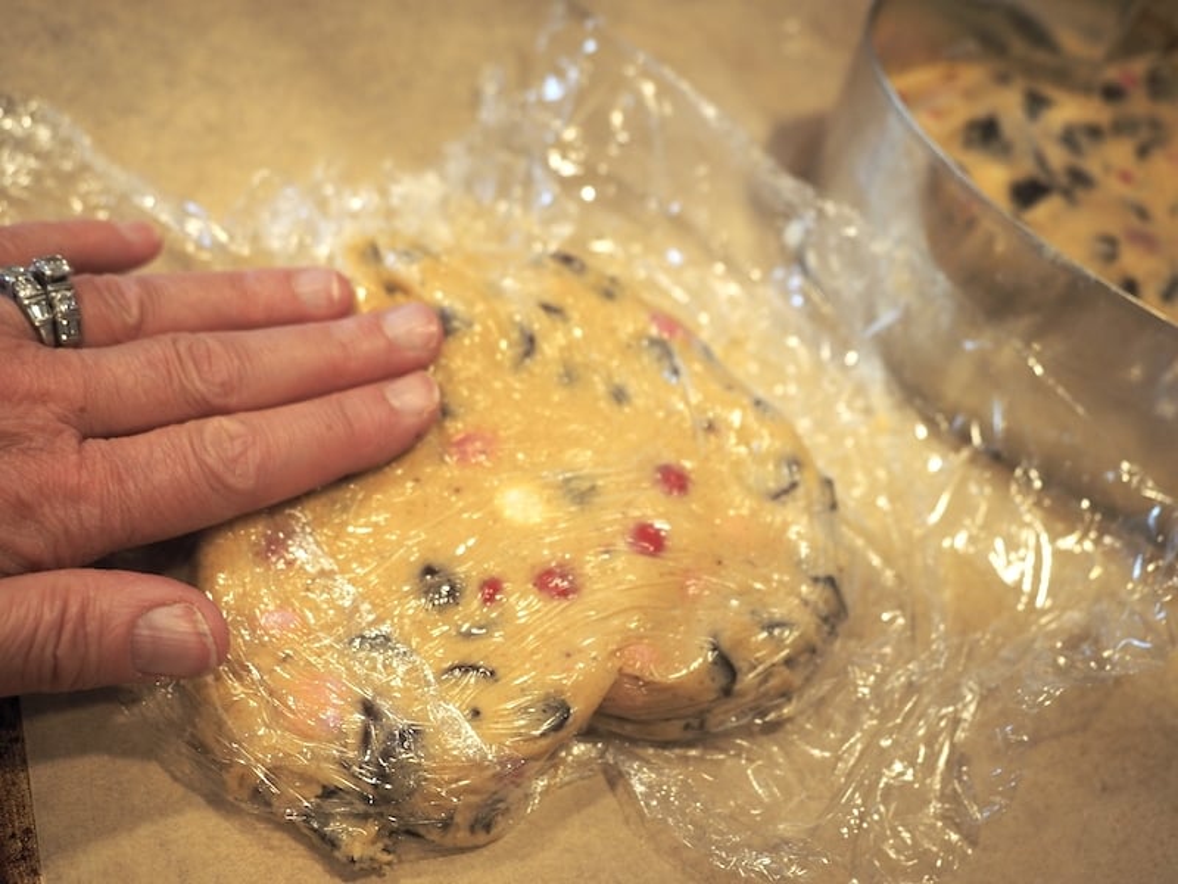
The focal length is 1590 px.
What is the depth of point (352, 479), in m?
0.312
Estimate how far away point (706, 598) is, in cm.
30.8
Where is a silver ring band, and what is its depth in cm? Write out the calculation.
Pixel: (59, 298)
Edges: (46, 255), (75, 345)
Span in the image = sqrt((75 - 46)^2 + (345 - 255)^2) = 95 px
Physical span ≈ 1.8 cm
Distance = focal length * physical span / span in the image = 1590 * 1.8 / 95 = 30.1 cm
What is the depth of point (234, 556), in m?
0.299
